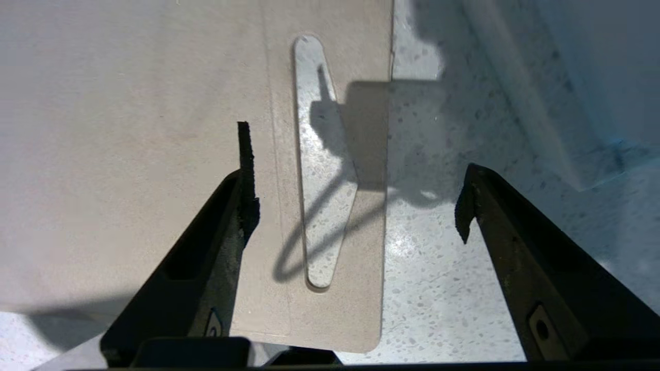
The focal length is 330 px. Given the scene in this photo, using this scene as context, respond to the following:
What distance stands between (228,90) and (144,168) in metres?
0.075

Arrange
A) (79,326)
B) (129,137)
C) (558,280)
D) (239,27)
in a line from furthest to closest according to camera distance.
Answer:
(79,326), (129,137), (239,27), (558,280)

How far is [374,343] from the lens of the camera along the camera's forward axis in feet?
0.734

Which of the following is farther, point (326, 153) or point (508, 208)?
point (326, 153)

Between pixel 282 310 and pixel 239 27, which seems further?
pixel 282 310

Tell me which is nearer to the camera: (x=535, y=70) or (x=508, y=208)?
(x=508, y=208)

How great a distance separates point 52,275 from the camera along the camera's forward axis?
246mm

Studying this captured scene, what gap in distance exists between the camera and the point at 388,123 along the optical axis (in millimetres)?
169

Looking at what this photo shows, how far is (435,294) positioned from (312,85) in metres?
0.146

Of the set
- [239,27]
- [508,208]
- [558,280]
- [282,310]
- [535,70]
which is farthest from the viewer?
[282,310]

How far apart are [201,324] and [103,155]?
177mm

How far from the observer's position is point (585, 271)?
0.069m

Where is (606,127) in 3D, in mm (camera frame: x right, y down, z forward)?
(96, -20, 113)

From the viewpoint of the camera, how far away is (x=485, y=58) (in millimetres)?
152

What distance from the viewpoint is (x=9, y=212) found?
22.9cm

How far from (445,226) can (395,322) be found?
78mm

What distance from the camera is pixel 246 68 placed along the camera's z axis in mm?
164

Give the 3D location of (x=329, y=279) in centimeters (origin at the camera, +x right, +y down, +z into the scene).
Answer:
(0.0, 5.9, 20.6)

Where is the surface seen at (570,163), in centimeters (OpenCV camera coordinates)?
(9.3, -0.9, 12.6)

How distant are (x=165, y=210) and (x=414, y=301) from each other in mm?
167

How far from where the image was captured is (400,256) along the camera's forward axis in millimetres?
196

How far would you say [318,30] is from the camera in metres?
0.153
